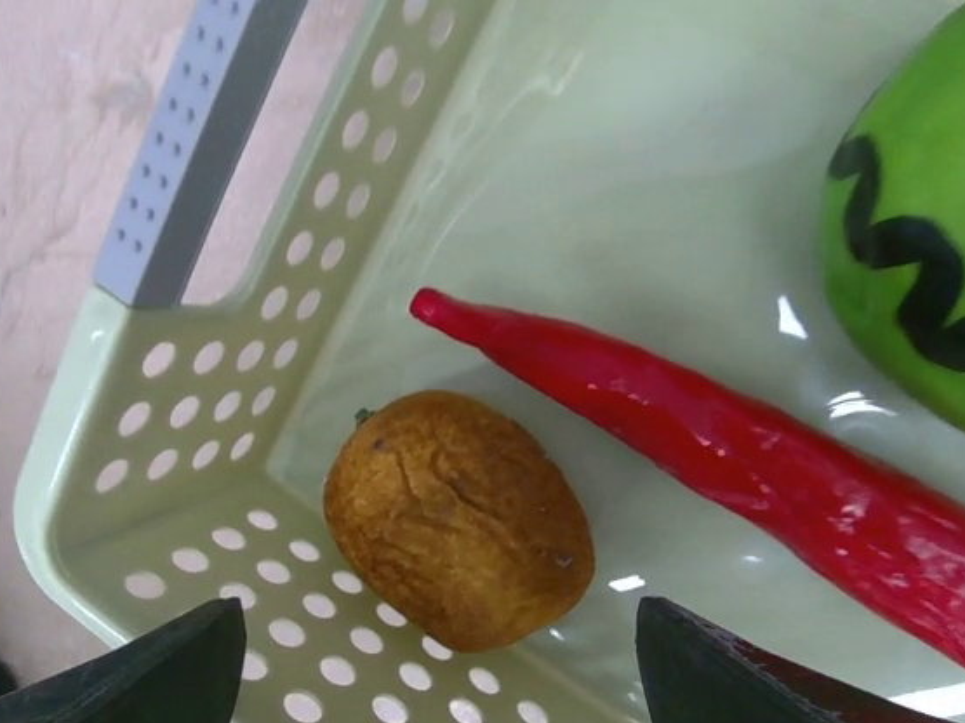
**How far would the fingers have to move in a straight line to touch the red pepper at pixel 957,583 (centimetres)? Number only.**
10.7

